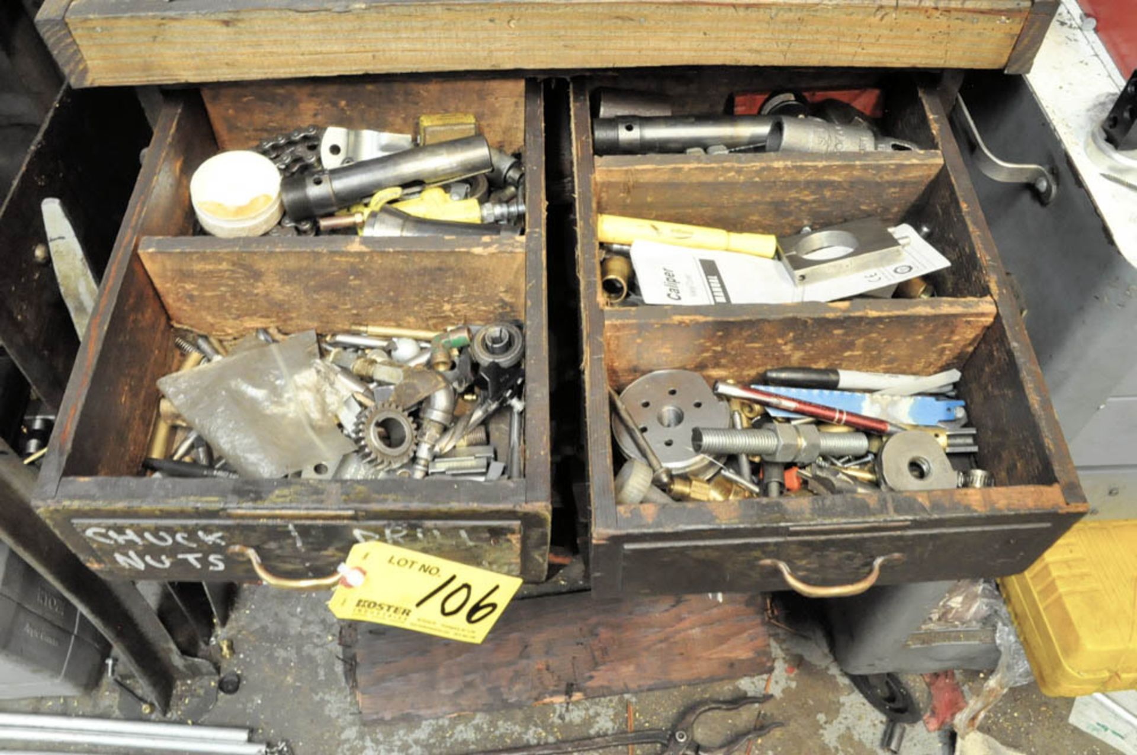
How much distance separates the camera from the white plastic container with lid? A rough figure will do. 1.03 m.
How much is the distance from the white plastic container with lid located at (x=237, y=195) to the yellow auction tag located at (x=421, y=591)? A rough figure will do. 0.35 m.
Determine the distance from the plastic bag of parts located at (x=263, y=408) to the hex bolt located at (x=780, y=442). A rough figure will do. 0.38 m.
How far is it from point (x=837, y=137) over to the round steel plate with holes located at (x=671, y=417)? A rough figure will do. 0.27 m.
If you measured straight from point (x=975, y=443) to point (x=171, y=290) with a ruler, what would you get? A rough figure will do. 0.61 m.
